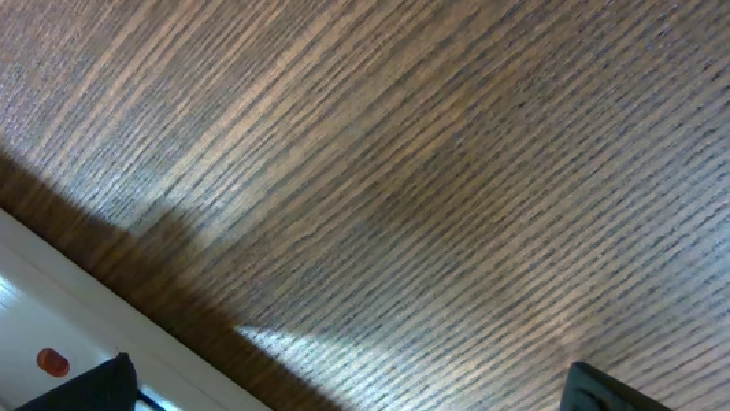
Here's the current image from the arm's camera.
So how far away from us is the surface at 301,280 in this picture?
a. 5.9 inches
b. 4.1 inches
b
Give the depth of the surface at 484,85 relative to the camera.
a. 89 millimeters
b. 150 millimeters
a
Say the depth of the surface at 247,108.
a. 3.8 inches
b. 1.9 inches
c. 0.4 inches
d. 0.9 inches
a
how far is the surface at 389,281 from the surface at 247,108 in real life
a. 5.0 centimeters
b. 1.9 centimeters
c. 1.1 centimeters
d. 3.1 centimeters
a
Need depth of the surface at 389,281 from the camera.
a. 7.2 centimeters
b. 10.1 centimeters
b
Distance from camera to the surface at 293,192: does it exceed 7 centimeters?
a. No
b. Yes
b
